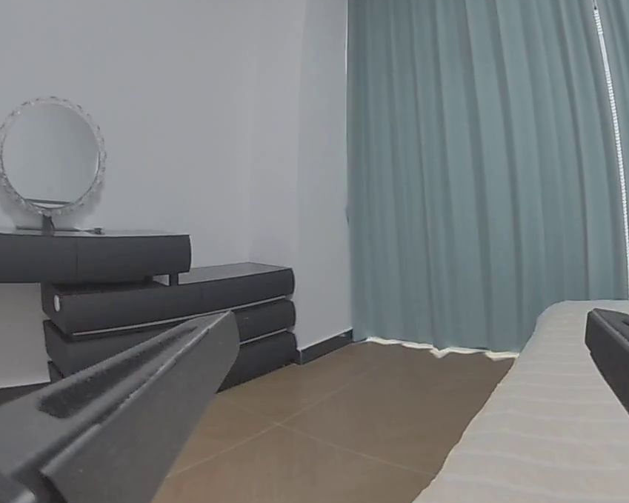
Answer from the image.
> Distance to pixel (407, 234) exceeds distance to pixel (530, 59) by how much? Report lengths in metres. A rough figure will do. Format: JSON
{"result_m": 0.7}
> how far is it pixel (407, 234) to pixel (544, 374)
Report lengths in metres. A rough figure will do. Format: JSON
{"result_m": 1.5}
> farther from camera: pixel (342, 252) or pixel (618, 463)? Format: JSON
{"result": "pixel (342, 252)"}
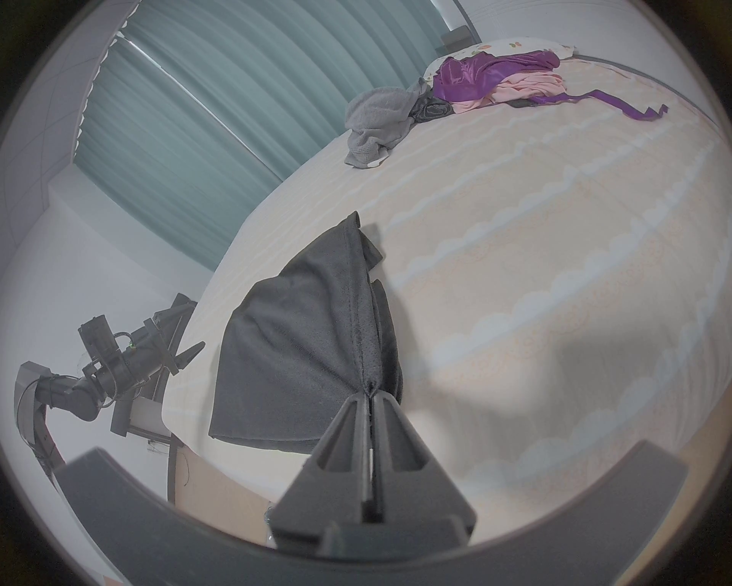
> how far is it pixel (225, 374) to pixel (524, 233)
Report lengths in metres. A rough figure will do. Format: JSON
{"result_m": 0.4}
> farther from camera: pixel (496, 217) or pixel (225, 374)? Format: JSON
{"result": "pixel (225, 374)"}
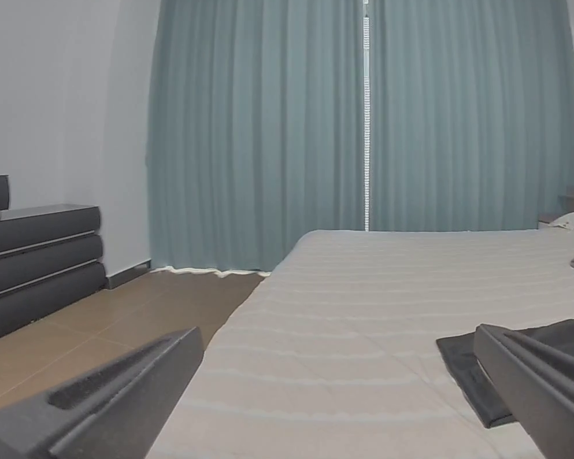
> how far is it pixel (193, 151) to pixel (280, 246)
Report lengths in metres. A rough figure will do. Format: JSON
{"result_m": 0.9}
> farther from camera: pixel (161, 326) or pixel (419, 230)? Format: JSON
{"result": "pixel (419, 230)"}
